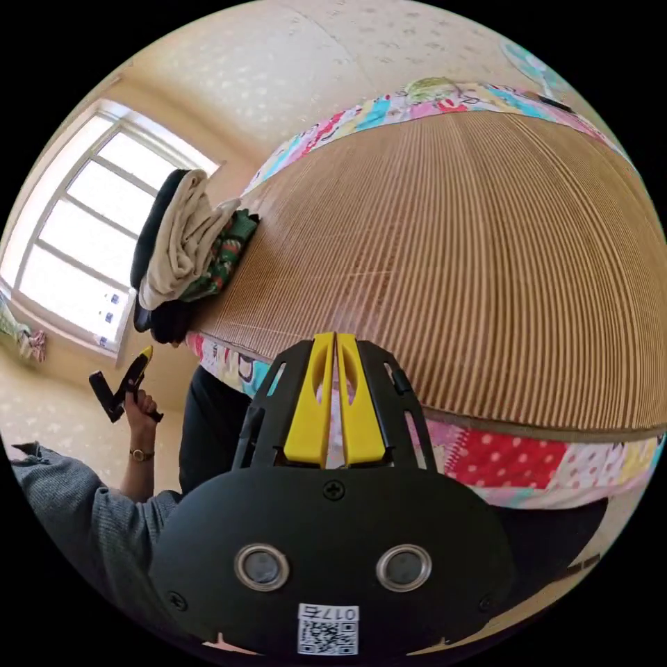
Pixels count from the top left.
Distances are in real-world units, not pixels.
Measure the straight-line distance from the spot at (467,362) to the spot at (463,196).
Between the spot at (467,362) and the spot at (463,196), the distance is 0.216m.
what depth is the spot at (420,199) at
The range from the camera to the spot at (420,199) is 0.213m.
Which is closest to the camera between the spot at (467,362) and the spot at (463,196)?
Of the spot at (467,362) and the spot at (463,196), the lower depth value goes to the spot at (467,362).
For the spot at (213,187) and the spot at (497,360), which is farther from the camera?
Given the spot at (213,187) and the spot at (497,360), the farther one from the lens is the spot at (213,187).
